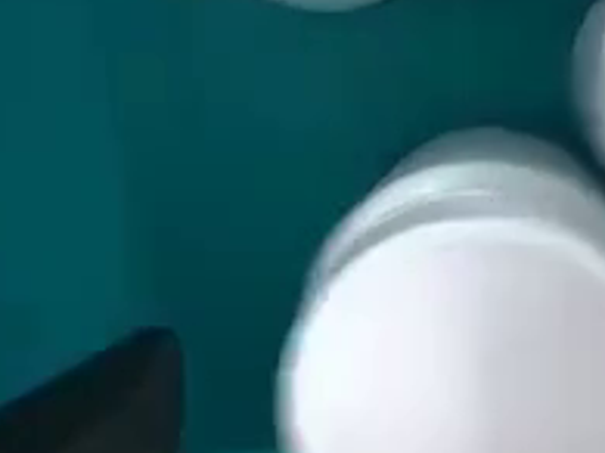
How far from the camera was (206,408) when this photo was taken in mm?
176

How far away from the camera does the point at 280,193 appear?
169 mm

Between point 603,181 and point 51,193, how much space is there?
0.092 meters

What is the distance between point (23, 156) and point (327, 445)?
9.5 cm

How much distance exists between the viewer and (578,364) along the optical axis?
0.098m

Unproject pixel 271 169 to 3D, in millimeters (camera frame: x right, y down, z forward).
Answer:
(-5, -9, 168)

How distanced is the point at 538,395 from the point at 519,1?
78 mm

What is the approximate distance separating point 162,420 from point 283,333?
7.0cm

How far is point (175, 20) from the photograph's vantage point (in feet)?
0.552

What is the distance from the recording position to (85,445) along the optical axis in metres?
0.083

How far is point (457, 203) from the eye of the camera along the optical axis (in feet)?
0.344

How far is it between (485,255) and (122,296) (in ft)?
0.301

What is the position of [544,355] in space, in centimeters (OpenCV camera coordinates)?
(2.4, 1.3, 9.8)

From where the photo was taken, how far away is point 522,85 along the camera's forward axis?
0.158 metres

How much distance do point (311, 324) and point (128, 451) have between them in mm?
22

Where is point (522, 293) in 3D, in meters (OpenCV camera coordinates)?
(0.022, 0.007, 0.099)

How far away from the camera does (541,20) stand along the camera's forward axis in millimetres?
155

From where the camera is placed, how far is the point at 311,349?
0.340 ft
